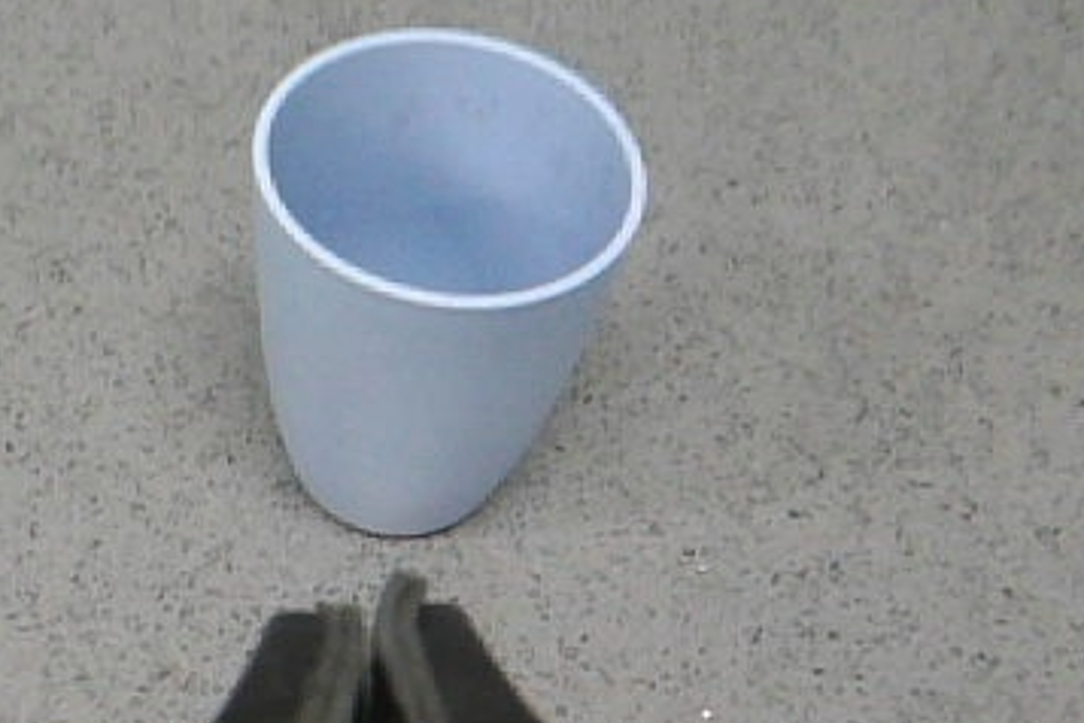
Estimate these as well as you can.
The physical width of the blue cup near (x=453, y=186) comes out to 7 cm.
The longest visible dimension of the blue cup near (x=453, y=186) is 11 cm.
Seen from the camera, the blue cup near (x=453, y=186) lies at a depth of 35 cm.
